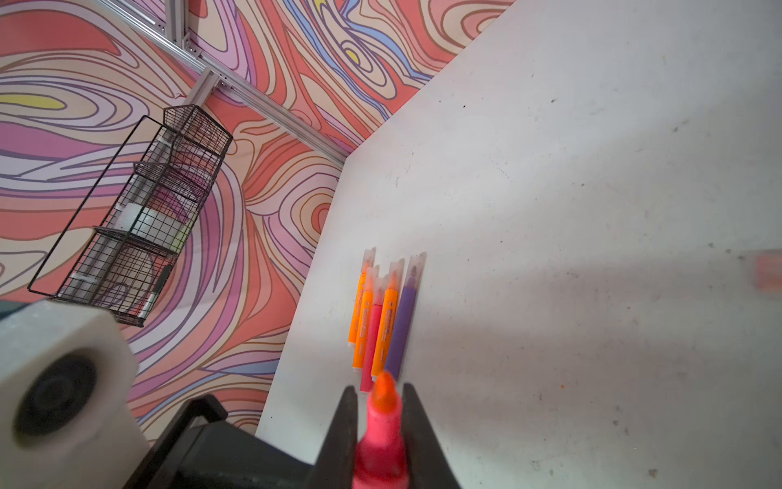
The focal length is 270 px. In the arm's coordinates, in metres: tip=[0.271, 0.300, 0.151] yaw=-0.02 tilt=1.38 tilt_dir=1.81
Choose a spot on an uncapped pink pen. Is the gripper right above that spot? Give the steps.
Uncapped pink pen: pixel (383, 440)
Where the gripper would land: (568, 450)
Offset right in the picture ≈ 0.018 m (as if seen from straight overhead; perspective puts the point's pixel left of the landing spot)
Offset up in the picture ≈ -0.016 m (as if seen from straight overhead; perspective puts the point's pixel above the landing spot)
Picture right, in the arm's axes = (cos(yaw), sin(yaw)) = (cos(-0.02), sin(-0.02)) = (1.000, -0.020)
Picture up, in the arm's axes = (-sin(yaw), cos(yaw)) = (0.020, 1.000)
Move = offset right * picture right + offset up * picture up = 0.018 * (1.000, -0.020) + (-0.016) * (0.020, 1.000) = (0.018, -0.016) m
Goal = tip + move = (0.271, 0.300) + (0.018, -0.016) = (0.289, 0.284) m
Length of the move = sqrt(0.018^2 + (-0.016)^2) = 0.024 m
Lined up (within 0.02 m)? 0.024 >= 0.02, so no
